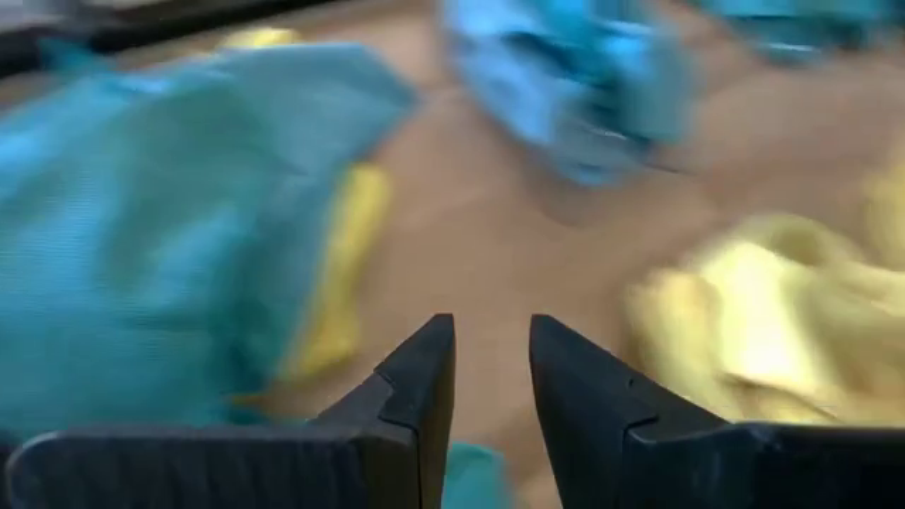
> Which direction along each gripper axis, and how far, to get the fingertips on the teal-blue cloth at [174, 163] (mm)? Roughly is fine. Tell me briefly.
You'd move 139 mm left, 25 mm up and 113 mm forward.
